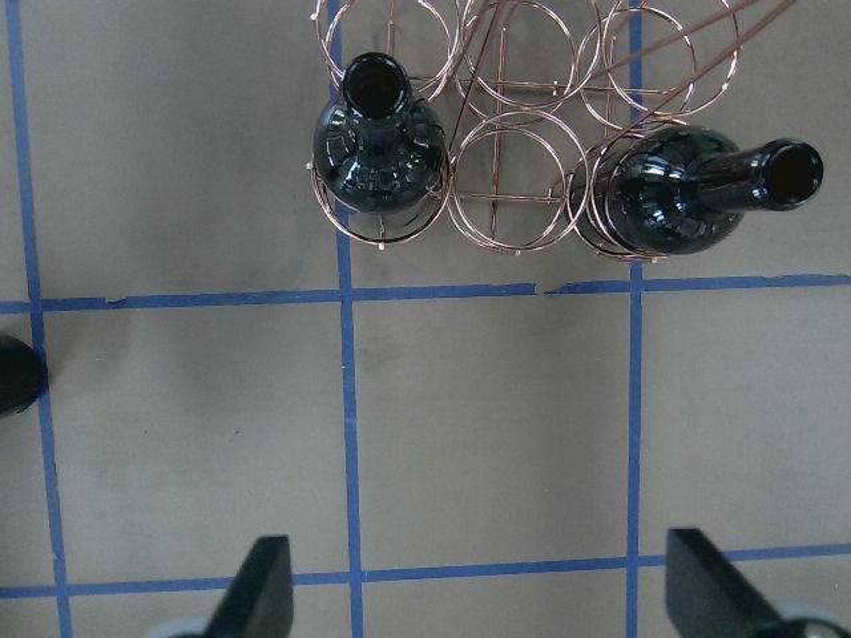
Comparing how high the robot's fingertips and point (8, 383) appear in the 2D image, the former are lower.
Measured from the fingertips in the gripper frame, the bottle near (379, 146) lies 35 mm to the left, 127 mm up and 138 mm forward.
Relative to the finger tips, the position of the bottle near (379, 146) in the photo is higher.
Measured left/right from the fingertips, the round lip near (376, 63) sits 32 mm to the left.
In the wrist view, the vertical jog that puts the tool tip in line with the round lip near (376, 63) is 149 mm up.
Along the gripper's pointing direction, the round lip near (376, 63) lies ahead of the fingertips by 89 mm.
